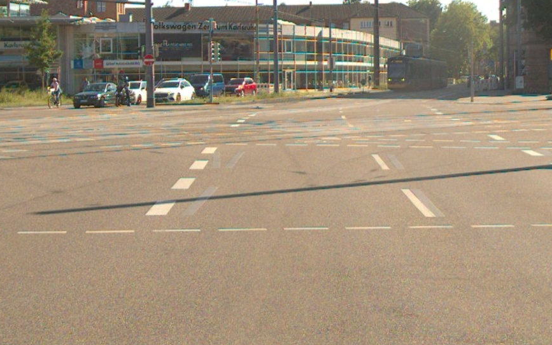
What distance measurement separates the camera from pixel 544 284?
803cm

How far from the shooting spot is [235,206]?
1307 centimetres

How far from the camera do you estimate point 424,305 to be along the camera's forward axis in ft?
23.9

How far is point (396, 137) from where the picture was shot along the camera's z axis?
25328 millimetres

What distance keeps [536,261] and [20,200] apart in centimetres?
737

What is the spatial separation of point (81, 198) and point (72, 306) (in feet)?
22.5

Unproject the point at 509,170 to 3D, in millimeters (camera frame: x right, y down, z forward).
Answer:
(4011, -29, 17683)

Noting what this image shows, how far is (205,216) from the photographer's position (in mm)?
12146

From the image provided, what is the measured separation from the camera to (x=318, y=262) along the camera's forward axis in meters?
9.00

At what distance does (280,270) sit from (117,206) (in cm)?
494

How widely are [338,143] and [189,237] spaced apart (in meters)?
13.0

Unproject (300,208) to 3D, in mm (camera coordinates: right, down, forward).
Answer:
(300, 422, 12807)

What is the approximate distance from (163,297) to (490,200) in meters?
7.26

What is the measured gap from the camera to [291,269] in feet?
28.9

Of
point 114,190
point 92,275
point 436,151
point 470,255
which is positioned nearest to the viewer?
point 92,275

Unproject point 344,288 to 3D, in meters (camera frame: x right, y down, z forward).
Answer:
(0.52, 0.82, 7.83)

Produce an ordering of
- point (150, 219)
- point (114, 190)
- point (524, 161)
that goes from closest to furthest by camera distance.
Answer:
point (150, 219), point (114, 190), point (524, 161)

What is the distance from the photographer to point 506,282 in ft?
26.6

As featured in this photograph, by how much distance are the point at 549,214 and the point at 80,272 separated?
6.17m

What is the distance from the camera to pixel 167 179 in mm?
16308

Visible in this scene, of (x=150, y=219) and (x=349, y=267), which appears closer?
(x=349, y=267)

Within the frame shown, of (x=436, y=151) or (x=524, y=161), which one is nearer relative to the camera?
(x=524, y=161)

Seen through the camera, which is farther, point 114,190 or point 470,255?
point 114,190
